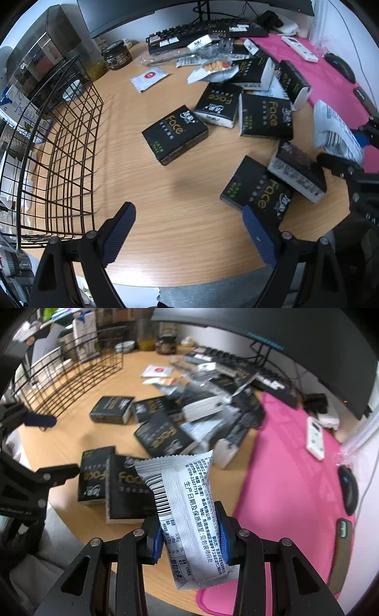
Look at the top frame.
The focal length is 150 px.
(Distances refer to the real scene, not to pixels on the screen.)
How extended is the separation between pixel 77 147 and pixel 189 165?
0.691 ft

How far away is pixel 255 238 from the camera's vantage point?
0.08 metres

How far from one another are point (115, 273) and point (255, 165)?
203 millimetres

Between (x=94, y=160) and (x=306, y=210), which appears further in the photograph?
(x=94, y=160)

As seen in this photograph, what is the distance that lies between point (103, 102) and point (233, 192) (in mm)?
282

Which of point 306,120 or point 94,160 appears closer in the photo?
point 306,120

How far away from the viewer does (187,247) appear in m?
0.13

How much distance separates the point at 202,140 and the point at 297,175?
4.30 inches

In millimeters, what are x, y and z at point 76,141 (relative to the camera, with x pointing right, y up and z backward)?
(-218, 28, -225)

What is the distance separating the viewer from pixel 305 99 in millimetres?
146

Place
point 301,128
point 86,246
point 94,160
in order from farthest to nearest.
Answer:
1. point 94,160
2. point 301,128
3. point 86,246

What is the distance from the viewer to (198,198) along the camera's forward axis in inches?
5.76

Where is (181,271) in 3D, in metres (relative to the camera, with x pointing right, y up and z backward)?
(-0.008, -0.118, -0.116)

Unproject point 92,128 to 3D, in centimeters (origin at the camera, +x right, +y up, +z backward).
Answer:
(-17.6, 5.0, -22.7)

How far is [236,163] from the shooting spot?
155 mm

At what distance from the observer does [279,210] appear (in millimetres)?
107

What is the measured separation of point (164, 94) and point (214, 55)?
4.02 inches

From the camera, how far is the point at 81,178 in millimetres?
185

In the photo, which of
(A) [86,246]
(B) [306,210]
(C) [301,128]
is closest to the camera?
(A) [86,246]

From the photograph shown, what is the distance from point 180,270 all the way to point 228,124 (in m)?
0.17

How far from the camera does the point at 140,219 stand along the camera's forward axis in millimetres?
146

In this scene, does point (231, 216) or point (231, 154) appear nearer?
point (231, 216)

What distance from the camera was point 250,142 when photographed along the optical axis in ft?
0.53
